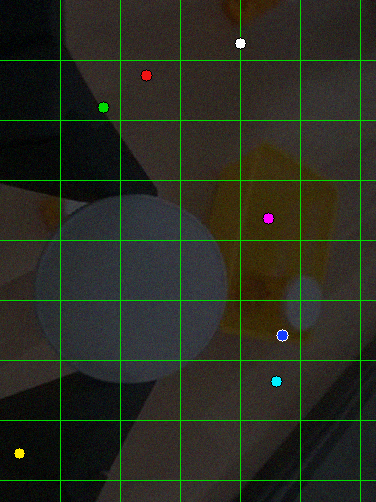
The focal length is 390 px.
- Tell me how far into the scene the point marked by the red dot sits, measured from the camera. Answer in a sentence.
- The camera is 30.3 cm from the point marked by the red dot.
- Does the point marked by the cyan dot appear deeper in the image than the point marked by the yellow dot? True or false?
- True
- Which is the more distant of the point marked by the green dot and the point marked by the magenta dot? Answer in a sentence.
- The more distant is the point marked by the magenta dot.
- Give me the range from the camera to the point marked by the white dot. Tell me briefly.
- Somewhere near 35.8 cm.
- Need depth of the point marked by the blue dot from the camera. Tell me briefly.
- 33.0 cm, roughly.
